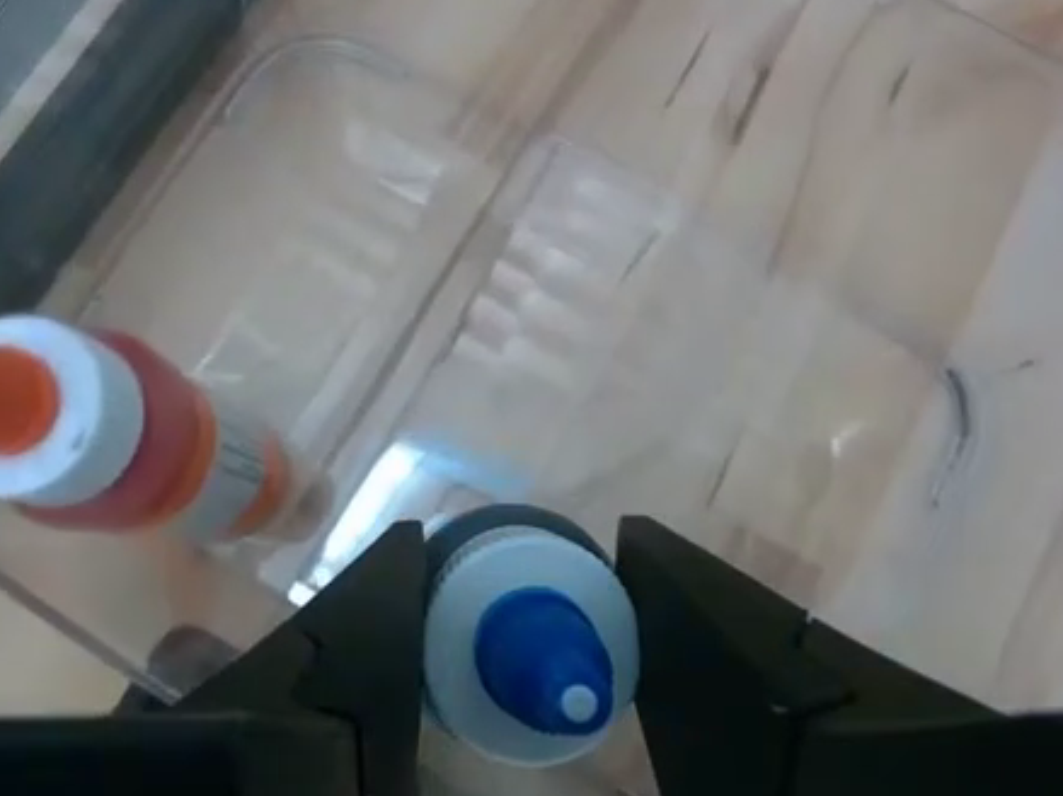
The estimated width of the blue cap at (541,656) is 14 mm.
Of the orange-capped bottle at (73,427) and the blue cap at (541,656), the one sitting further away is the orange-capped bottle.
